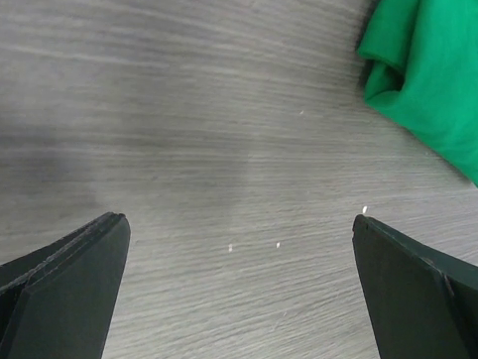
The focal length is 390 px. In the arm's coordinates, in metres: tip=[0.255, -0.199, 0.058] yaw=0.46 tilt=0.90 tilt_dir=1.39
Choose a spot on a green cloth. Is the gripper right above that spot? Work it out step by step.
Green cloth: at (462, 39)
Spot straight below the gripper: (181, 198)
Gap right in the image ≈ 0.187 m
Gap up in the image ≈ 0.084 m
Image right, in the arm's axes = (cos(yaw), sin(yaw)) = (cos(0.46), sin(0.46)) = (0.896, 0.444)
Image up, in the arm's axes = (-sin(yaw), cos(yaw)) = (-0.444, 0.896)
Move = gap right * image right + gap up * image up = 0.187 * (0.896, 0.444) + 0.084 * (-0.444, 0.896) = (0.130, 0.158) m
Goal = tip + move = (0.255, -0.199) + (0.130, 0.158) = (0.385, -0.041) m
Distance to move = sqrt(0.130^2 + 0.158^2) = 0.205 m
Lined up (within 0.02 m)? 0.205 >= 0.02, so no
